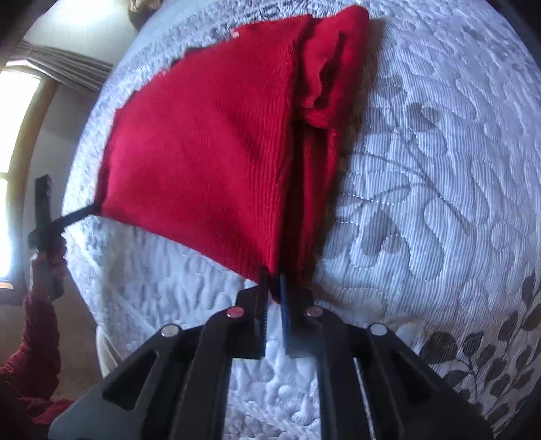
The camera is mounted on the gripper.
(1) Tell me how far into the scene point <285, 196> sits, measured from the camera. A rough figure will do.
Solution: 0.12m.
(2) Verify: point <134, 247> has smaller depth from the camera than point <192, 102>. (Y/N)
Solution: N.
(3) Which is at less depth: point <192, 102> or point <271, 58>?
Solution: Point <271, 58>.
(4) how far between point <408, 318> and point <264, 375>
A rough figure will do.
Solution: 0.10m.
